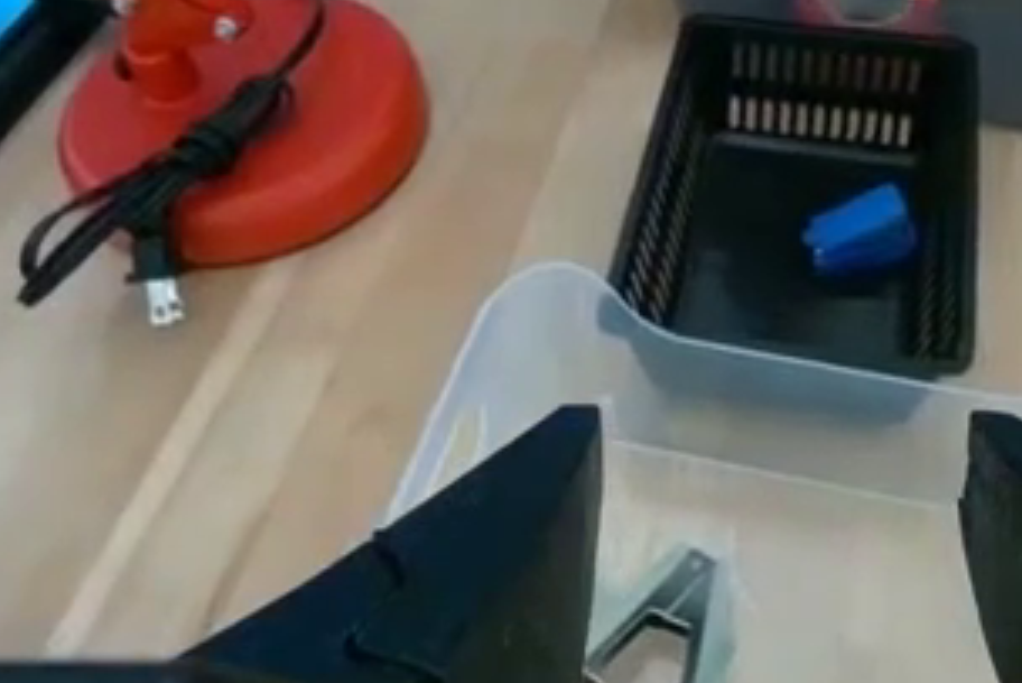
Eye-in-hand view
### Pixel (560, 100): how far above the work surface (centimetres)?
0.0

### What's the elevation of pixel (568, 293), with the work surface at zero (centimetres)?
7.3

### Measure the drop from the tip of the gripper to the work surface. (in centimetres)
22.2

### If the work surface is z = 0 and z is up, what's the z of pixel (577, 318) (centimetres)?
6.2

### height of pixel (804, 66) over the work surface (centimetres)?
3.8

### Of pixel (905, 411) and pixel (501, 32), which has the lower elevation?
pixel (501, 32)

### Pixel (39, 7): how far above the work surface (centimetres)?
2.1

